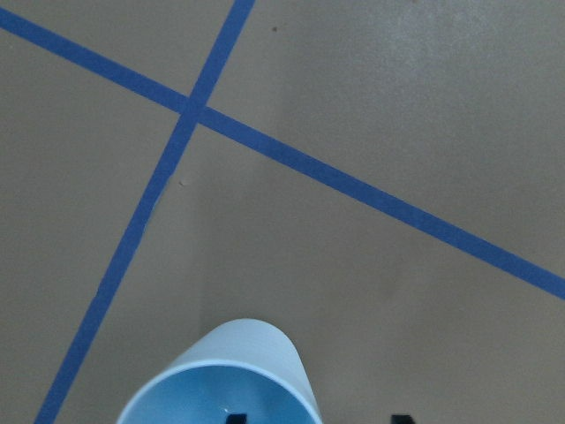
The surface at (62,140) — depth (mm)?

219 mm

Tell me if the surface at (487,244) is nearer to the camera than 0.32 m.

yes

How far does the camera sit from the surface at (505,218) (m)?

0.213 m

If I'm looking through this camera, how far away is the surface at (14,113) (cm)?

22.0 cm

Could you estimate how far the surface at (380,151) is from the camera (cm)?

21.4 cm

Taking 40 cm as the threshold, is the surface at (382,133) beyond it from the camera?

no

